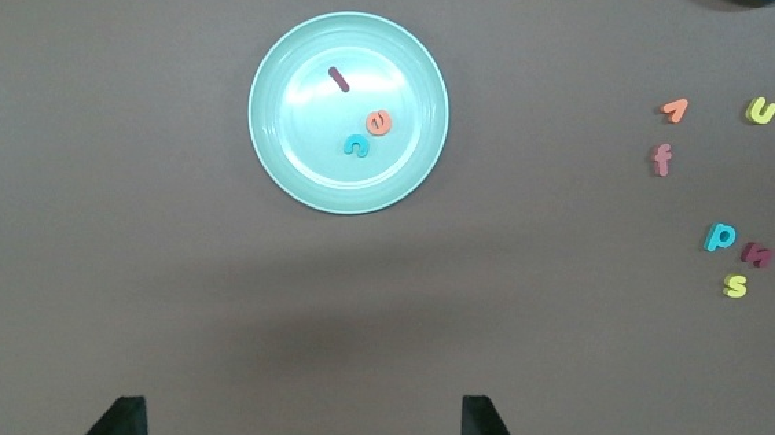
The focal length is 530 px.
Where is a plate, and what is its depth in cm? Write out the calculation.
Position in the image: (349, 98)
Endpoints: (348, 13), (348, 213)
Size in pixels = 213 - 13 = 200 px
Actual size ~ 19.7 cm
Depth = focal length * actual size / size in pixels = 530 * 19.7 / 200 = 52.2 cm
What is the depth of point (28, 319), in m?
0.57
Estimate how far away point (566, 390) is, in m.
0.58
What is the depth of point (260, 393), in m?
0.58
